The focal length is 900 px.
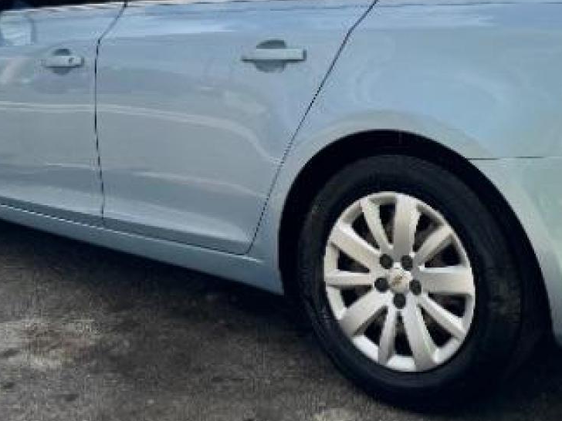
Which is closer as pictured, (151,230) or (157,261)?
(151,230)

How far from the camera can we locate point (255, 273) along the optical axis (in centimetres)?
294

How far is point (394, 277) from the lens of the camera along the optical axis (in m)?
2.55

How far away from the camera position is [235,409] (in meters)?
2.67

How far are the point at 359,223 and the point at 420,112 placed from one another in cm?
41

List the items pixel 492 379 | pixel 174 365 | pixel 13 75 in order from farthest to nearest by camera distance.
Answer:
1. pixel 13 75
2. pixel 174 365
3. pixel 492 379

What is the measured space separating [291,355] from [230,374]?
240 mm

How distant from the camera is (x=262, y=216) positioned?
9.31ft

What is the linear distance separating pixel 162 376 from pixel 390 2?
1345 mm

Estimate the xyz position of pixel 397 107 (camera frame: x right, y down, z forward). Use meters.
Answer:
(0.32, -0.28, 2.43)

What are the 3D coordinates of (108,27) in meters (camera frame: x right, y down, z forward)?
(-0.62, -0.66, 3.27)

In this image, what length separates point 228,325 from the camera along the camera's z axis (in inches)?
131

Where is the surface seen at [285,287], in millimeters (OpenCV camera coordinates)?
(16, 244, 2921)

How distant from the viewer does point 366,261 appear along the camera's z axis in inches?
102

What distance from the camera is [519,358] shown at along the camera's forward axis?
2.43 metres

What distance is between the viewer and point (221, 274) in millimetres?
3079

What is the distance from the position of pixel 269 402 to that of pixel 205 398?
0.19 metres

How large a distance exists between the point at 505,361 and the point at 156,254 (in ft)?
4.46

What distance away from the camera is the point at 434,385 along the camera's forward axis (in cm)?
250

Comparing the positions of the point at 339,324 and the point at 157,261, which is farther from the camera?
the point at 157,261

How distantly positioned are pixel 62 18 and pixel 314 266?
1516 millimetres

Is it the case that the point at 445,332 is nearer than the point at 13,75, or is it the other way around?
the point at 445,332

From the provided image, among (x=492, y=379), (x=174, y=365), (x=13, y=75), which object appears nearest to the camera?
(x=492, y=379)
